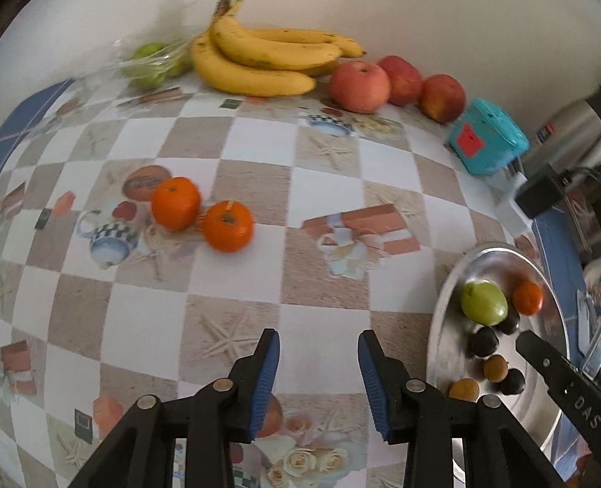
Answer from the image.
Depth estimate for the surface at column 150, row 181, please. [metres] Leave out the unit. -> 0.205
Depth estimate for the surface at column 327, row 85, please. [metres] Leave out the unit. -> 0.317
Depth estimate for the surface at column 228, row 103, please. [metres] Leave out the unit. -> 0.261
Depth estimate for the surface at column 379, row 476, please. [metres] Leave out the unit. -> 0.128
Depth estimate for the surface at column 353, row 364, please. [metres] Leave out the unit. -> 0.167
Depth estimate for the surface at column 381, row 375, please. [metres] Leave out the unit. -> 0.079
